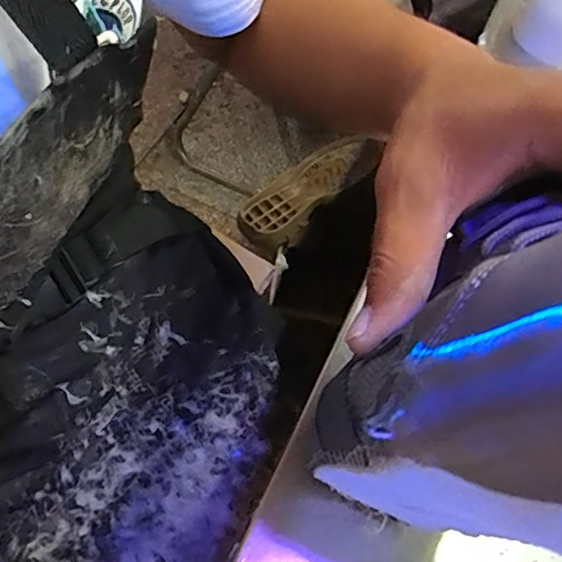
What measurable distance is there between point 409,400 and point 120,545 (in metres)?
0.325

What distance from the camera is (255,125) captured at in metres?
1.388

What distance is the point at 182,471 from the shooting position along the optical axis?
392mm

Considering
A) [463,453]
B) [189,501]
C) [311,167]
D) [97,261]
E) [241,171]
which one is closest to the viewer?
[463,453]

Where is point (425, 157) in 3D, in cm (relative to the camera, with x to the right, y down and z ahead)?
(4.9, -4.3, 19.3)

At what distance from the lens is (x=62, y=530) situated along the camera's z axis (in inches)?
13.38

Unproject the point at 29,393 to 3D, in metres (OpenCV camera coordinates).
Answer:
(-0.141, 0.062, 0.310)

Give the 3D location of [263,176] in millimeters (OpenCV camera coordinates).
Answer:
(-44, -250, 1310)

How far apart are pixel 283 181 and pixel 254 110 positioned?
64.4 cm

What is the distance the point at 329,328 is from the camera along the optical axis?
82.8 centimetres

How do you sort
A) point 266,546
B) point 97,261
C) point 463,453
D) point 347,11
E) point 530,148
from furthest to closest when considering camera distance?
point 97,261 → point 347,11 → point 266,546 → point 530,148 → point 463,453

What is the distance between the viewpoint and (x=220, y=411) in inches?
16.18

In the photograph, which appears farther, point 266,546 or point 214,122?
point 214,122

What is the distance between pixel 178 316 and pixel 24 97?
0.732 ft

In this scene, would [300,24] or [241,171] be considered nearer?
[300,24]

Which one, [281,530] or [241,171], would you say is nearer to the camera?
[281,530]

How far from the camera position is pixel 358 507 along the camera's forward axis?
0.285m

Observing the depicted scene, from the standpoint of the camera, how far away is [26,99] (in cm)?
22.6

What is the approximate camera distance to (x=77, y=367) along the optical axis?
1.103ft

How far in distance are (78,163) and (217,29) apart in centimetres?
15.6

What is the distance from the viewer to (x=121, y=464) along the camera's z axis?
365mm

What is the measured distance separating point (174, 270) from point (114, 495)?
164mm

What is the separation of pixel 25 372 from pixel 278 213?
20.87 inches
